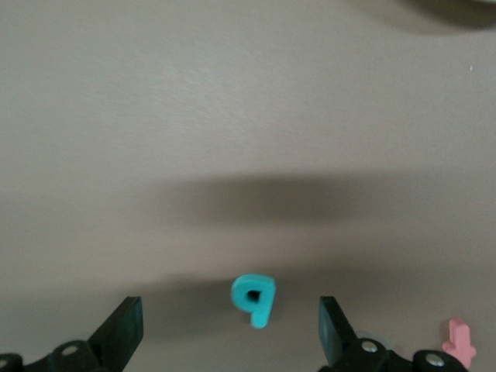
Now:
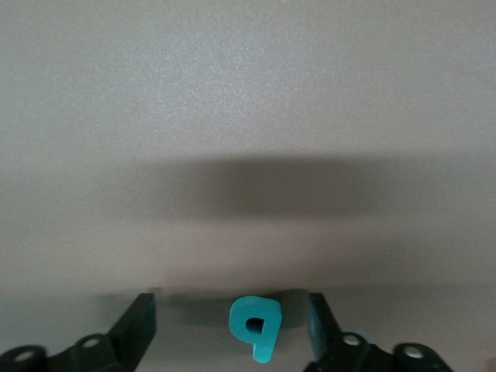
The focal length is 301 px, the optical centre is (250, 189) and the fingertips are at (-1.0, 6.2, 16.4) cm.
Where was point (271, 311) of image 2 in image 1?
[267, 284]
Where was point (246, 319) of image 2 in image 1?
[246, 292]
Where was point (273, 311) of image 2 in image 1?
[268, 284]
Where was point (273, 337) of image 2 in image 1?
[269, 305]
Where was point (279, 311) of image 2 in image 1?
[274, 284]
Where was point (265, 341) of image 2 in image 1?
[262, 309]
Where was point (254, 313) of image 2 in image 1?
[252, 287]
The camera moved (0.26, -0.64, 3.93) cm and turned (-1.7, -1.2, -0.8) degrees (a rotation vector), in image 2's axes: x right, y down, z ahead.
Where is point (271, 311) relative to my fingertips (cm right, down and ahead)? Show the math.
Match in image 1: (267, 284)
Lens distortion: small
Without the rotation = (267, 284) rotated by (1.7, 1.2, 0.8) degrees = (272, 275)
Parallax in y = 275 - 311 = -36 px
Pixels from centre = 275 - 189 = 86 px
Depth = (focal length * move down - pixels from centre * move ahead) / parallax = (301 * (-0.64) - 86 * 3.93) / (-36) = (-192.64 - 337.98) / (-36) = -530.62 / (-36) = 14.7 cm
Right of the camera = (x - centre x) * depth / focal length = (271 - 250) * 14.7 / 301 = 1.0 cm
Down from the camera = (y - centre y) * depth / focal length = (311 - 189) * 14.7 / 301 = 6.0 cm
From the fingertips = (right, down, depth) - fingertips = (1.0, 6.0, 14.7) - (-1.0, 6.2, 16.4) = (2.0, -0.2, -1.7) cm
Between the fingers? maybe
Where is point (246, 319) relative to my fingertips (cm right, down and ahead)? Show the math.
Match in image 1: (246, 292)
Lens distortion: small
Without the rotation = (246, 292) rotated by (1.7, 1.2, 0.8) degrees = (251, 282)
Parallax in y = 282 - 319 = -37 px
Pixels from centre = 282 - 189 = 93 px
Depth = (focal length * move down - pixels from centre * move ahead) / parallax = (301 * (-0.64) - 93 * 3.93) / (-37) = (-192.64 - 365.49) / (-37) = -558.13 / (-37) = 15.1 cm
Right of the camera = (x - centre x) * depth / focal length = (246 - 250) * 15.1 / 301 = -0.2 cm
Down from the camera = (y - centre y) * depth / focal length = (319 - 189) * 15.1 / 301 = 6.5 cm
From the fingertips = (right, down, depth) - fingertips = (-0.2, 6.5, 15.1) - (-1.0, 6.2, 16.4) = (0.8, 0.3, -1.3) cm
Between the fingers? yes
